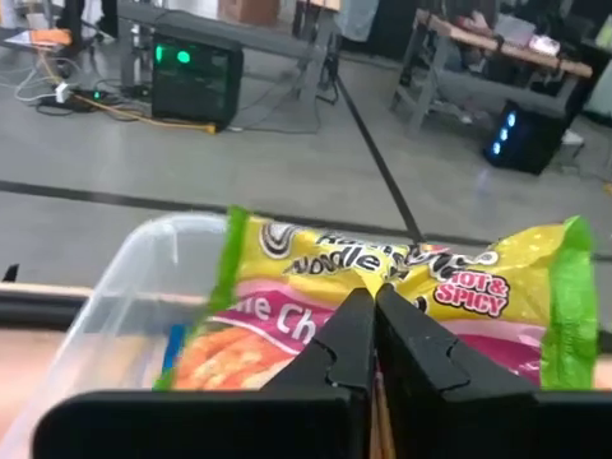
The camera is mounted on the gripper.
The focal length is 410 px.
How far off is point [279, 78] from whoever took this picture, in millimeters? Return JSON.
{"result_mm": 3418}
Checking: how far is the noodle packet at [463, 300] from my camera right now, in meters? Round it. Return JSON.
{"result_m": 0.11}
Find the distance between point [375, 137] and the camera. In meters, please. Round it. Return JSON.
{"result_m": 3.21}
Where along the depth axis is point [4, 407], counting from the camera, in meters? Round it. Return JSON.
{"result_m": 0.26}
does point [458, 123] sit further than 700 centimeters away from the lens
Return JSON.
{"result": false}
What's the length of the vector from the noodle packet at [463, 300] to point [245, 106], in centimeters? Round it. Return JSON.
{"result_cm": 314}
